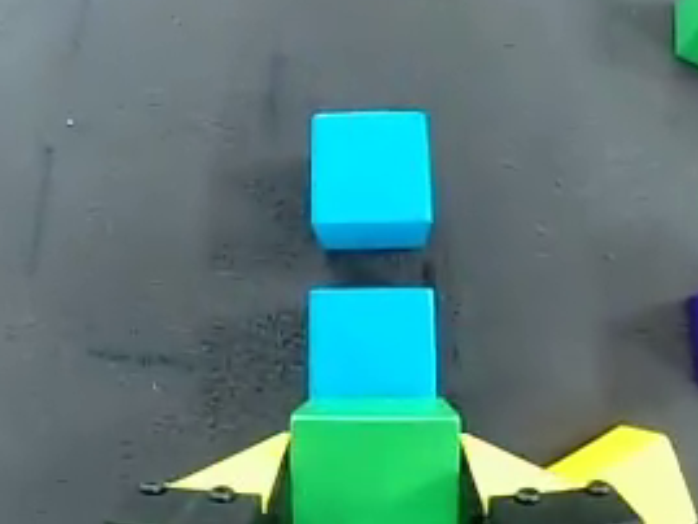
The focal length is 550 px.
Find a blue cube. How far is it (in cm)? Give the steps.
Pixel: (374, 182)
Opposite edges: (312, 181), (432, 181)
Size in the image = 432 - 312 = 120 px
Real size ≈ 3.0 cm
Depth = focal length · real size / size in the image = 550 · 3.0 / 120 = 13.8 cm
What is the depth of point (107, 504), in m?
0.143
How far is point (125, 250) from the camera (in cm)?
16.3
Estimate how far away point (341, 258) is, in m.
0.163
